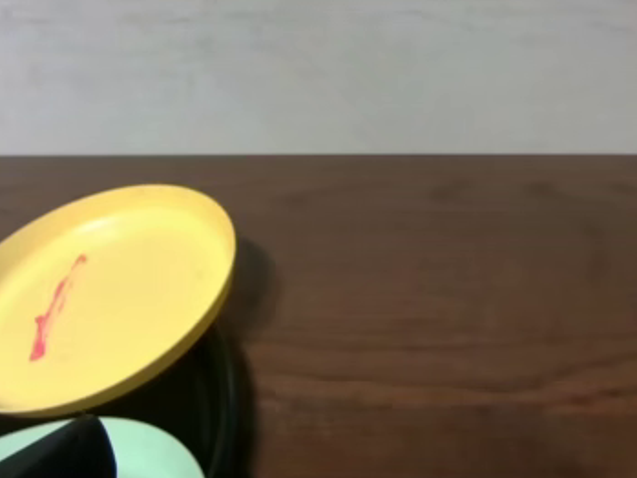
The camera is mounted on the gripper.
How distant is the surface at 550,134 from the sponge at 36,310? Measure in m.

There isn't a sponge in this view.

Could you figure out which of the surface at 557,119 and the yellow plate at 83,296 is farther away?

Seen from the camera, of the surface at 557,119 and the yellow plate at 83,296 the further one is the surface at 557,119.

